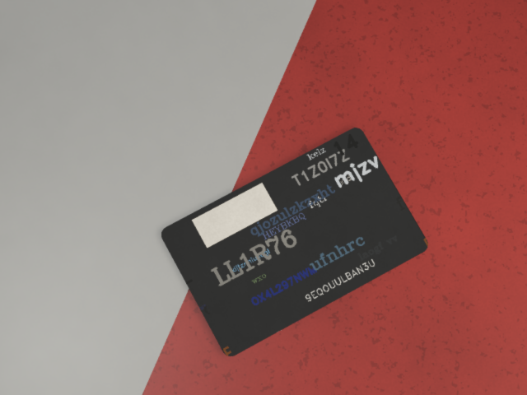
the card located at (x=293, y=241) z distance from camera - 429mm
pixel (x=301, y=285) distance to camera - 425mm
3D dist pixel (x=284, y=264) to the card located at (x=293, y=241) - 9mm
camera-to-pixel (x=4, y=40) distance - 446mm
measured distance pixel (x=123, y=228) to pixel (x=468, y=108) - 139mm
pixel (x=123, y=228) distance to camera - 430mm
